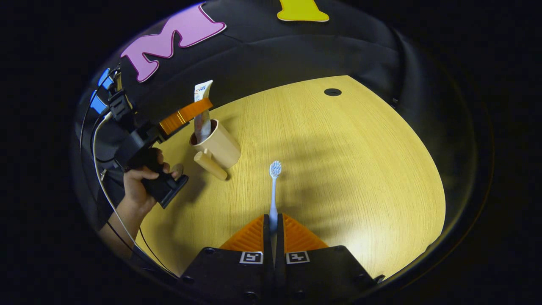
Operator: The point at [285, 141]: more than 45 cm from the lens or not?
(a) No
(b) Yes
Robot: (a) No
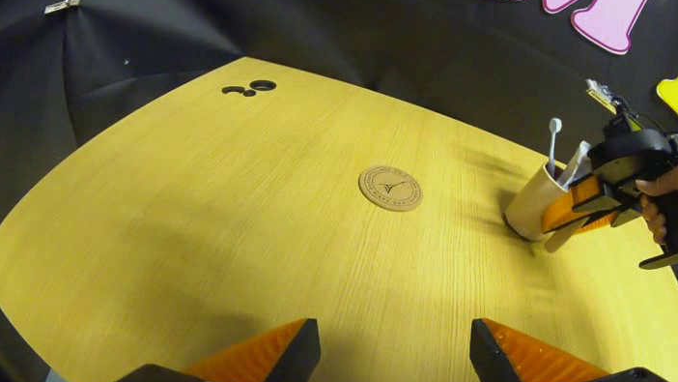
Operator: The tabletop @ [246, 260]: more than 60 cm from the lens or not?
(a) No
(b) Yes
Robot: (a) No
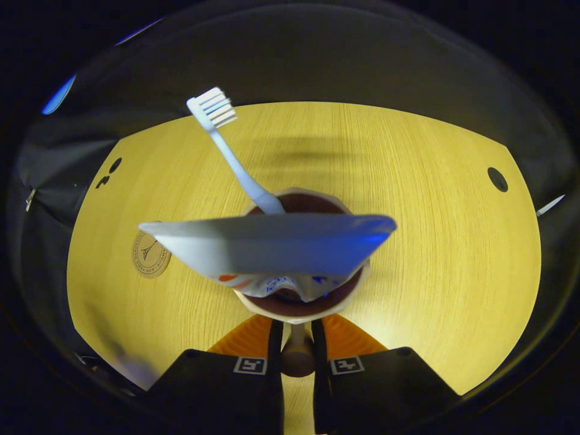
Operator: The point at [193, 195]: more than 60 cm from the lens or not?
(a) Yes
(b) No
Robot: (b) No
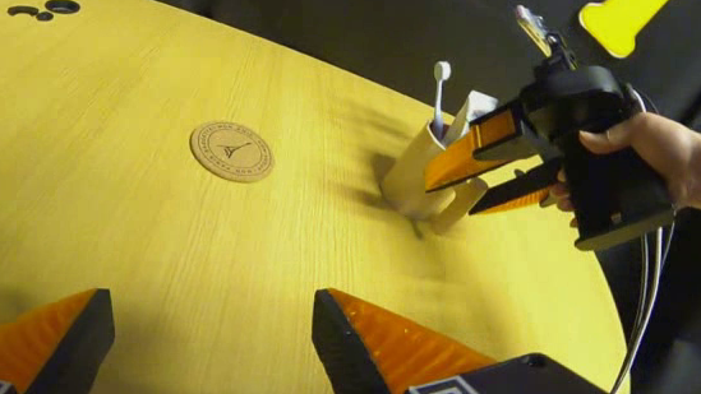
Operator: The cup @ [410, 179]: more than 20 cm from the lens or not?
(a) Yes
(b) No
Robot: (a) Yes
